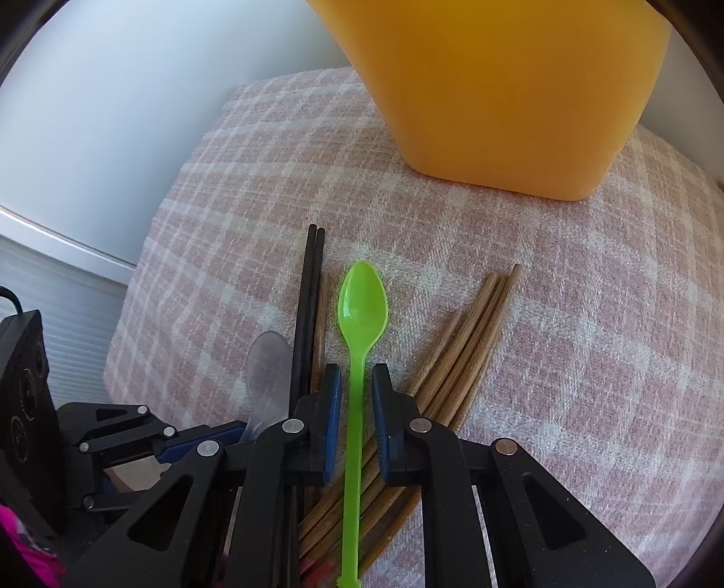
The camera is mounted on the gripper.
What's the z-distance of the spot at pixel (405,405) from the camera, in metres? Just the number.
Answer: 0.089
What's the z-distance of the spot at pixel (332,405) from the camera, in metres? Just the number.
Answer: 0.090
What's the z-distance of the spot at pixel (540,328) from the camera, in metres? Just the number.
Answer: 0.101
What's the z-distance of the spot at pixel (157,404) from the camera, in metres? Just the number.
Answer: 0.175
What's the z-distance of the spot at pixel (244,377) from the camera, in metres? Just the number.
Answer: 0.148
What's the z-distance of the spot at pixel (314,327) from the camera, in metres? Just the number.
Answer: 0.139
